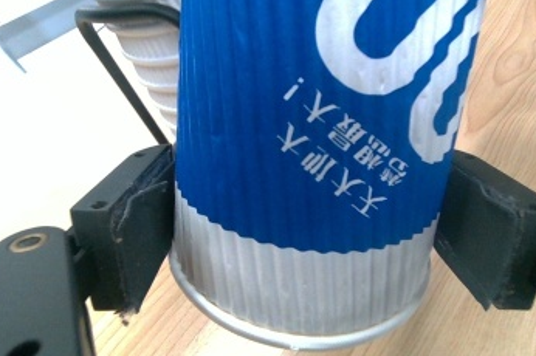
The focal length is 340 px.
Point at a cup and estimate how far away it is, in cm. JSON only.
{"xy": [299, 101], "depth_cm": 6.2}
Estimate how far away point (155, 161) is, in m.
0.092
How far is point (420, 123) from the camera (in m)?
0.066
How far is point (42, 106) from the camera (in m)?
0.366
